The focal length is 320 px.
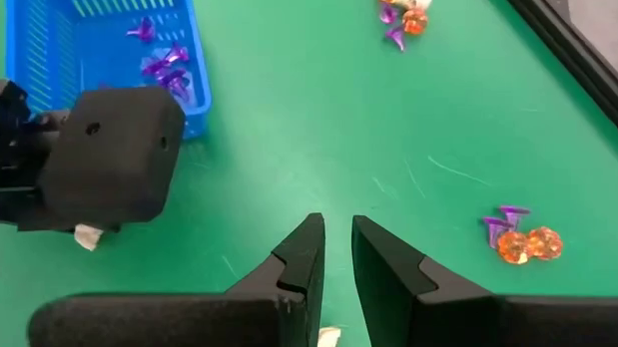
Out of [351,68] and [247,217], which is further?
[351,68]

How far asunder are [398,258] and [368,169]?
6.88 inches

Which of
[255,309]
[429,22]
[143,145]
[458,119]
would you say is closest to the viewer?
[255,309]

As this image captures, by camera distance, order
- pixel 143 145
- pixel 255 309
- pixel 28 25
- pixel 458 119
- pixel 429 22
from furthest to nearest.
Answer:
pixel 429 22, pixel 458 119, pixel 28 25, pixel 143 145, pixel 255 309

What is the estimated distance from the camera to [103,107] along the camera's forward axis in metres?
0.133

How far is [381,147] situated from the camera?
0.826ft

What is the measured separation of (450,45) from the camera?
298 mm

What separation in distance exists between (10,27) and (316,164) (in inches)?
8.23

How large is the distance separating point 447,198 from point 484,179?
35mm

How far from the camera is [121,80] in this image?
0.254 m

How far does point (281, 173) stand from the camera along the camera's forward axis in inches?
9.44

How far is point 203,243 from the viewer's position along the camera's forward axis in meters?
0.220

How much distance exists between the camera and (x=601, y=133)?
0.273m

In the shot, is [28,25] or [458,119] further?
[458,119]

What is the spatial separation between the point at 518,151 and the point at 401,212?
0.375 ft

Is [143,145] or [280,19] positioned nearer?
[143,145]

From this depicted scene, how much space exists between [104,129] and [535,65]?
1.136 feet

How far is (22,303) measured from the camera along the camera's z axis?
0.194 meters

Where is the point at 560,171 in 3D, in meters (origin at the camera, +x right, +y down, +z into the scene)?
(0.198, -0.002, 0.254)

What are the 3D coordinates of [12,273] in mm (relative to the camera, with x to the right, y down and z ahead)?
(-185, 63, 200)

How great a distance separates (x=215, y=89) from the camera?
0.263 m

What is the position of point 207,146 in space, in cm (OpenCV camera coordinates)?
(-7.7, -2.1, 24.5)

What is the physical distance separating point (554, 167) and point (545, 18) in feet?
0.525
